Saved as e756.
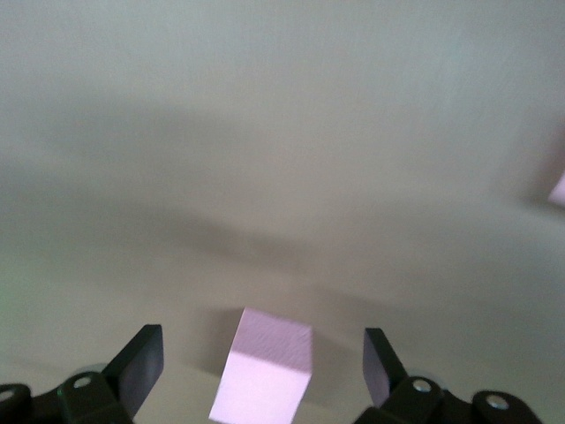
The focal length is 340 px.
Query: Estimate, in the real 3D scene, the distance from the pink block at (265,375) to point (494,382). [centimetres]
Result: 20.2 centimetres
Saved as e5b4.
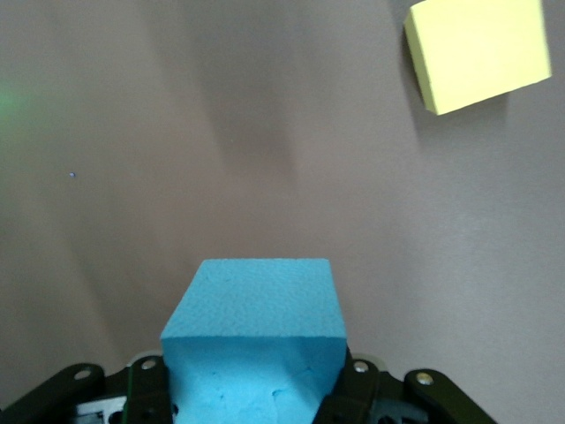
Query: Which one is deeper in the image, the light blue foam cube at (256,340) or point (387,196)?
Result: point (387,196)
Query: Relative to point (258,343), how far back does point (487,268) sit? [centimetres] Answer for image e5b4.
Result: 18.7 centimetres
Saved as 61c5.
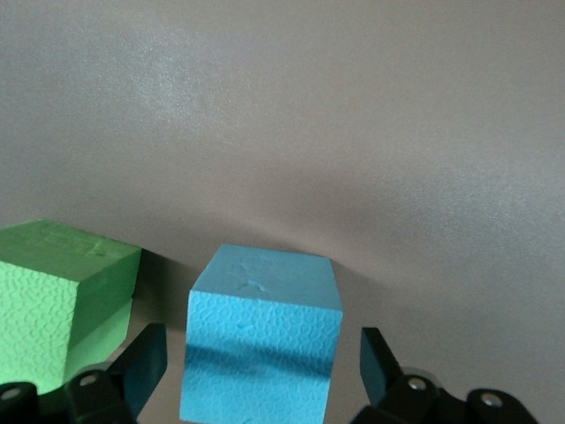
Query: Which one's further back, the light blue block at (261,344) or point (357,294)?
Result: point (357,294)
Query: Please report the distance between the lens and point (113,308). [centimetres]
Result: 17.3 centimetres
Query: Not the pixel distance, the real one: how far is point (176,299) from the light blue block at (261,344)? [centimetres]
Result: 8.4 centimetres
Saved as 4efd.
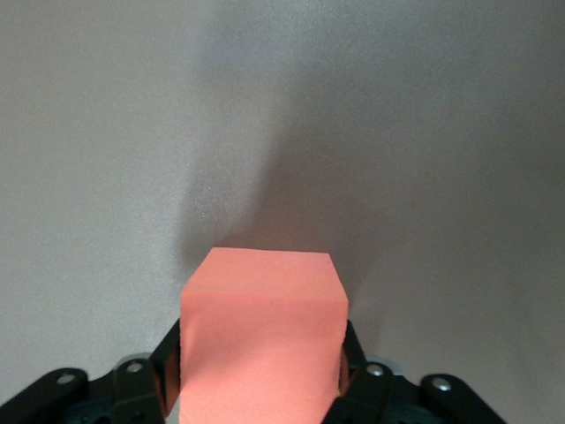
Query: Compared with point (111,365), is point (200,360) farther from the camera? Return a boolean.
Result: false
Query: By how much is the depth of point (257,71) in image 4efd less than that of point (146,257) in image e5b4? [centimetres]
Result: 21.2 centimetres
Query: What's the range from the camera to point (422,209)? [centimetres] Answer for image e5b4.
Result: 28.7 centimetres
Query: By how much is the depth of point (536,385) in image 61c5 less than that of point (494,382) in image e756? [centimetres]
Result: 9.0 centimetres
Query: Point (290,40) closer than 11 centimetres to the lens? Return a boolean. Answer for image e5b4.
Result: false
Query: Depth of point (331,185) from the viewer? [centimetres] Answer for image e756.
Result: 24.6 centimetres
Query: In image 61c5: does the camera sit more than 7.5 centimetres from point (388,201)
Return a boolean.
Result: true
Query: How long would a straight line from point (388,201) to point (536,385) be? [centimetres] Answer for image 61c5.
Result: 14.2 centimetres
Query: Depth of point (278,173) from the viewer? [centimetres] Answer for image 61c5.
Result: 17.9 centimetres
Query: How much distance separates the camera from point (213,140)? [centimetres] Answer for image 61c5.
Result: 17.7 centimetres
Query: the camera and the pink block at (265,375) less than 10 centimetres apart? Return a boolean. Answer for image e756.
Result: false
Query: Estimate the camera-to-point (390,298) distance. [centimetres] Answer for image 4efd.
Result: 19.0 centimetres
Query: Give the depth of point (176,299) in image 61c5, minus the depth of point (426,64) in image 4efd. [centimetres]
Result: 2.9 centimetres
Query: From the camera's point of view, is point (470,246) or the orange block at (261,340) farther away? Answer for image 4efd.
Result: point (470,246)
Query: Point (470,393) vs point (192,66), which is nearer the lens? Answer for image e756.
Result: point (192,66)
